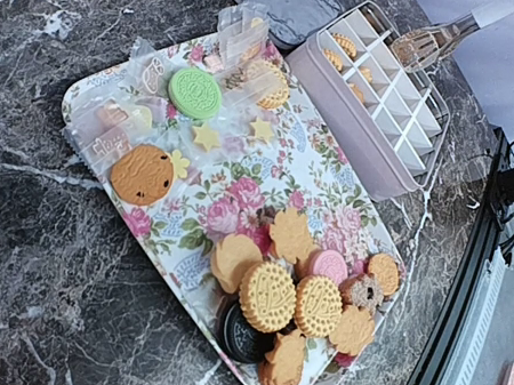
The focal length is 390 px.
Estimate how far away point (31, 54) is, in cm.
23.3
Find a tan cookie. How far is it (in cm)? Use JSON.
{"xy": [141, 178], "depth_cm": 24.8}
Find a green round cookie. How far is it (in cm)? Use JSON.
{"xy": [194, 90], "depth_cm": 28.6}
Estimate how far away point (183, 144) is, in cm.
27.6
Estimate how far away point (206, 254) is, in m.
0.271
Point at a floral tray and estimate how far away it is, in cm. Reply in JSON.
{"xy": [300, 170], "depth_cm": 34.0}
